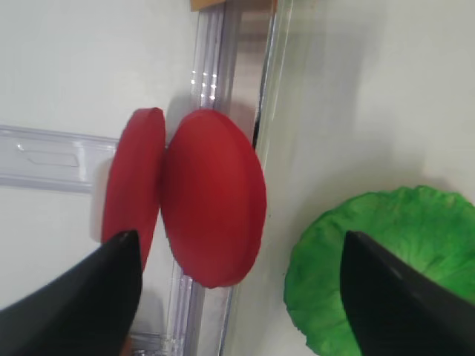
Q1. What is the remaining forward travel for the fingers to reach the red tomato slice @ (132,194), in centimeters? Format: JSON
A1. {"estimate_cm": 1.6}

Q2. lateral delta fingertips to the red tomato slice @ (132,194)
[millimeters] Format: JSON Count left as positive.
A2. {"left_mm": 39}

